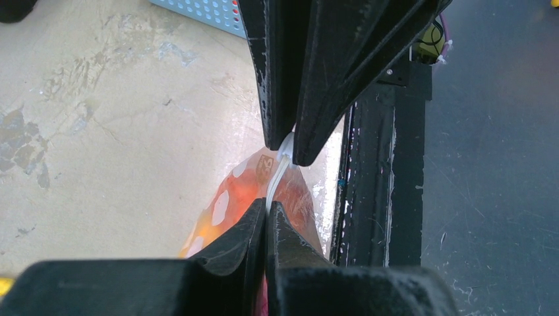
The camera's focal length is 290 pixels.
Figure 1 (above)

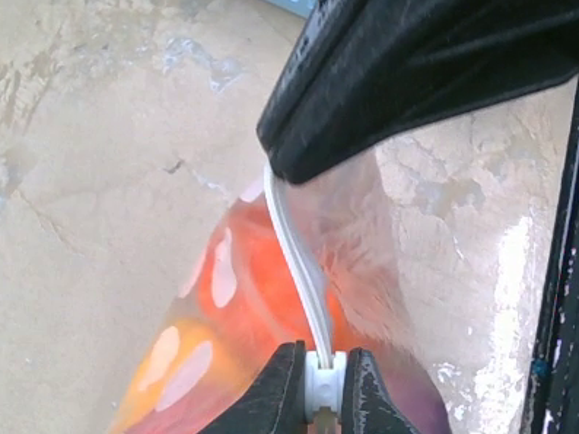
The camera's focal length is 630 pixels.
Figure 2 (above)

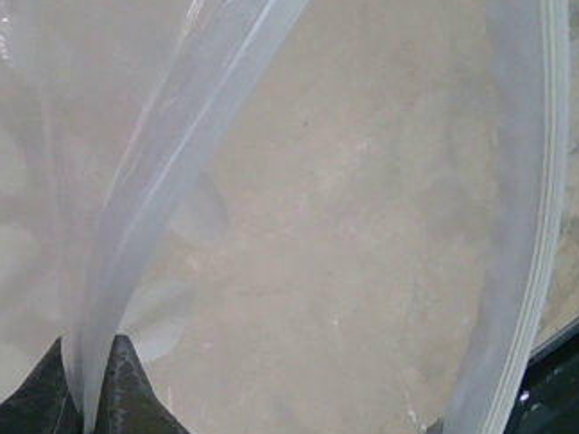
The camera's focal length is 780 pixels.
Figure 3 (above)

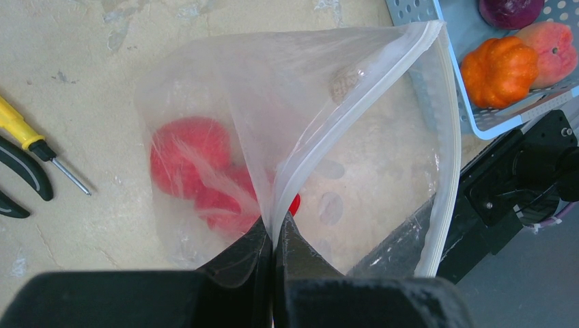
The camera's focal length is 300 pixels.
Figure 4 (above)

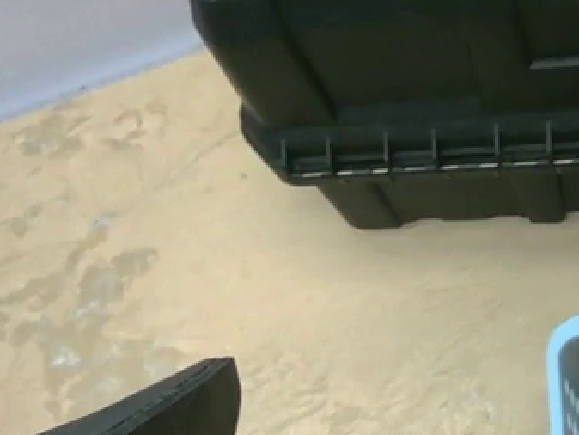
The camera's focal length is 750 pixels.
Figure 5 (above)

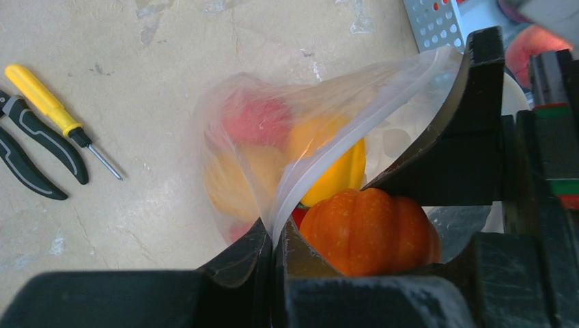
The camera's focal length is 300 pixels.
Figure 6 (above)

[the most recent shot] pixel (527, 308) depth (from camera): 5.9 centimetres
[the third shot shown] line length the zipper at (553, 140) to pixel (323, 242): 11.3 centimetres
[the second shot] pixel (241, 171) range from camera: 42.7 centimetres
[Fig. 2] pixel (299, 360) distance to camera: 12.9 centimetres
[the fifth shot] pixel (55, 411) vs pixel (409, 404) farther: pixel (55, 411)
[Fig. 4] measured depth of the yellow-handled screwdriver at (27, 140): 27.0 centimetres
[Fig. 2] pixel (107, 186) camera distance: 42.3 centimetres
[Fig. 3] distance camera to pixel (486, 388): 38.5 centimetres
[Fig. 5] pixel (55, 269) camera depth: 58.6 centimetres
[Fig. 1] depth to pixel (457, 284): 37.7 centimetres
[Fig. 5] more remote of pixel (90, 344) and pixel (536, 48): pixel (90, 344)
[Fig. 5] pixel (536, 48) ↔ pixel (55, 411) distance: 38.4 centimetres
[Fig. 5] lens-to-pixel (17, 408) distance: 53.7 centimetres
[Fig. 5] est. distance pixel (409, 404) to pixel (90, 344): 22.9 centimetres
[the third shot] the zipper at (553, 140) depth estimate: 36.8 centimetres
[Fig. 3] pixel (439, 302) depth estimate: 36.6 centimetres
